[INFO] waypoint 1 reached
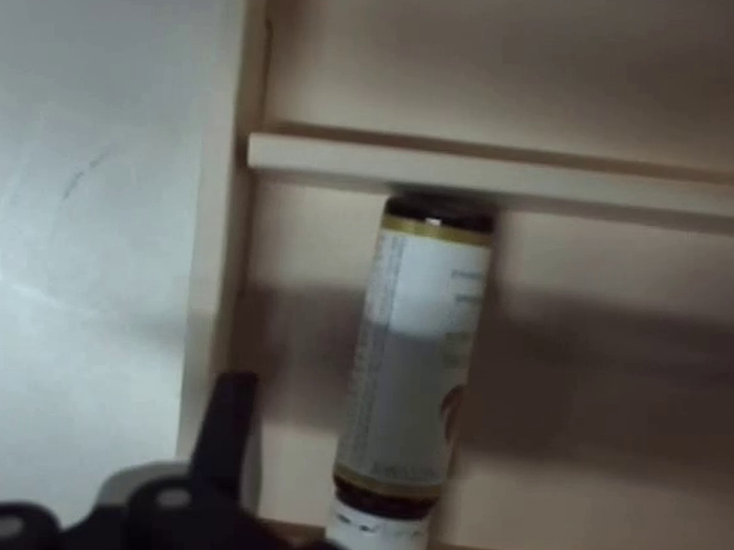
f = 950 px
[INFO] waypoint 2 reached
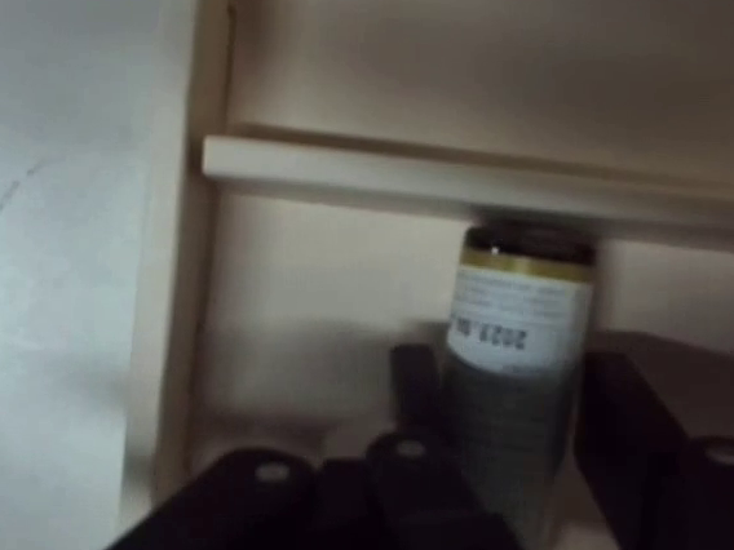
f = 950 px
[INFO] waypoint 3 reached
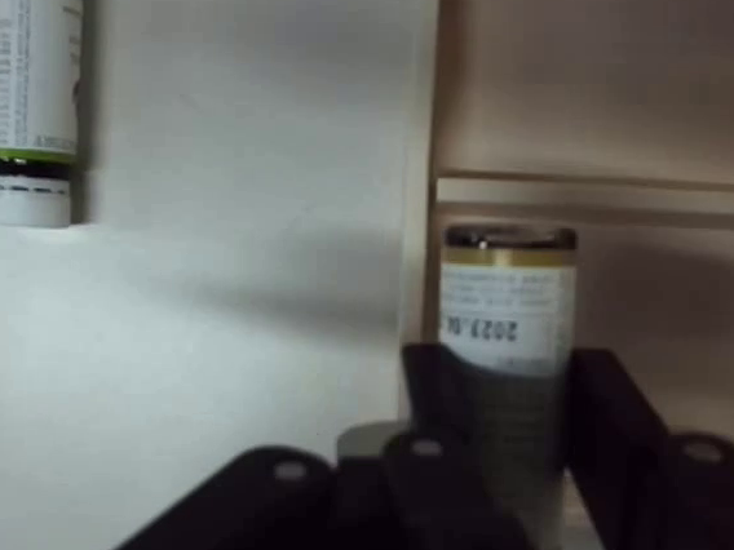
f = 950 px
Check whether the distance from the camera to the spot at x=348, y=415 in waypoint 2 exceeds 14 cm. yes
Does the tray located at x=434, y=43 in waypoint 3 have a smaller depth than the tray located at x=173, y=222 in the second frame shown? no
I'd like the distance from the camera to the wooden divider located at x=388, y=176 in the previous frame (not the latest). 15.9 cm
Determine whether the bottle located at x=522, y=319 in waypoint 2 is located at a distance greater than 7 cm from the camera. yes
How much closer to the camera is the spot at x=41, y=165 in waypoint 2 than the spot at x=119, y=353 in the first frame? 3.2 cm
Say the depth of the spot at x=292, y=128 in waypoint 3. 28.4 cm
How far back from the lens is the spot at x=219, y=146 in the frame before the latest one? 15.5 cm
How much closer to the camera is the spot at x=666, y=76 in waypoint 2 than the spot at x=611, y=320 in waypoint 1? 3.0 cm
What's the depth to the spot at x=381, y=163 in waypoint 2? 15.8 cm
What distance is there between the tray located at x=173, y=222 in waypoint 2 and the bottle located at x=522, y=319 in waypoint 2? 6.0 cm
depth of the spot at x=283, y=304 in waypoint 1 20.9 cm
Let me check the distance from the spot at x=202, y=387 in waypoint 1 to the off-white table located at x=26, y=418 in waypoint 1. 5.3 cm
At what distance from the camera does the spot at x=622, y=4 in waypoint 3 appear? 28.2 cm
